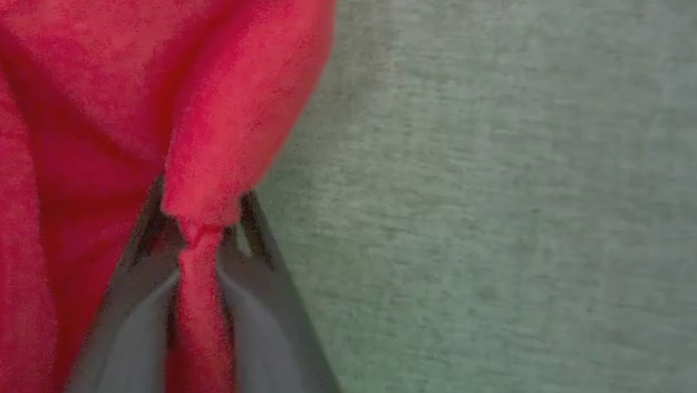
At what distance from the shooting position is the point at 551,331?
0.12 m

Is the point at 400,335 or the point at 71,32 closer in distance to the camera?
the point at 71,32

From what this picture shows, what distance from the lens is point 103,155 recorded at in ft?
0.29

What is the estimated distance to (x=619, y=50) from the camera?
11.6 centimetres

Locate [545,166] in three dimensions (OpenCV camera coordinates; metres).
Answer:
(0.036, -0.006, 0.116)

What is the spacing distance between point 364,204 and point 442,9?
0.04m

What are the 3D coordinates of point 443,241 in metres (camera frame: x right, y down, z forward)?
(0.017, 0.008, 0.115)

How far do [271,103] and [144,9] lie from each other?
0.076 ft

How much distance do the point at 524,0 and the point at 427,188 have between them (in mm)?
41

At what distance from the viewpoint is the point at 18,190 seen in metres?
0.07

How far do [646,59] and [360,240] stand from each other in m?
0.06

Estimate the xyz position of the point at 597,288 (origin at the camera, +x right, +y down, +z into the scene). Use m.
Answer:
(0.045, 0.016, 0.119)

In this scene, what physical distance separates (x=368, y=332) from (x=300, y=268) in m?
0.02

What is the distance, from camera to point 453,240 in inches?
4.55

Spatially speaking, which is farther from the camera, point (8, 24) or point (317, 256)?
point (317, 256)

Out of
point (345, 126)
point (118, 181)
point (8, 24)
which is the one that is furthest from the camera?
point (345, 126)

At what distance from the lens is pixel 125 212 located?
0.09 metres

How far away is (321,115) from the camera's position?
111mm

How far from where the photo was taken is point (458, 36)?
11.3cm

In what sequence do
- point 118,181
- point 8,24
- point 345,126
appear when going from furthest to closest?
point 345,126 → point 118,181 → point 8,24

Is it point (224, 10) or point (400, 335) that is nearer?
point (224, 10)

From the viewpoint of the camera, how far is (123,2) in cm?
7.1

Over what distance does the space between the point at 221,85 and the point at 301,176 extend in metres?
0.04
